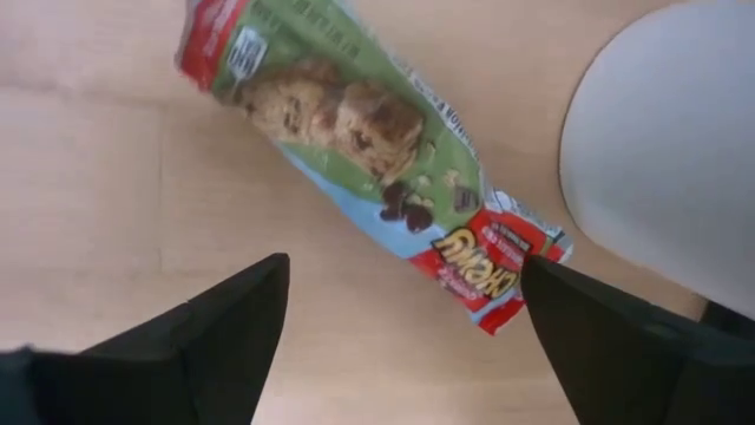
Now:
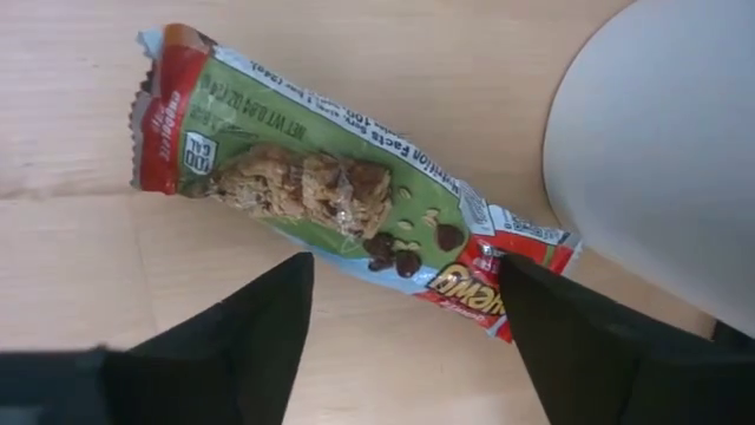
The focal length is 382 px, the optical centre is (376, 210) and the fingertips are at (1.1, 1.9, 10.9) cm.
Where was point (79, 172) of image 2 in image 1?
[113, 75]
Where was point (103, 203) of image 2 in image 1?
[131, 113]
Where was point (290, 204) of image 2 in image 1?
[320, 131]
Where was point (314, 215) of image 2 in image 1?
[342, 146]
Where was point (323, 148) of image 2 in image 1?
[369, 78]
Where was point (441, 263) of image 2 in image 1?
[452, 225]
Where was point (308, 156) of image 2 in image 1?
[353, 82]
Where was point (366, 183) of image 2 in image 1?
[400, 124]
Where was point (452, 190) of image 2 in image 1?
[474, 157]
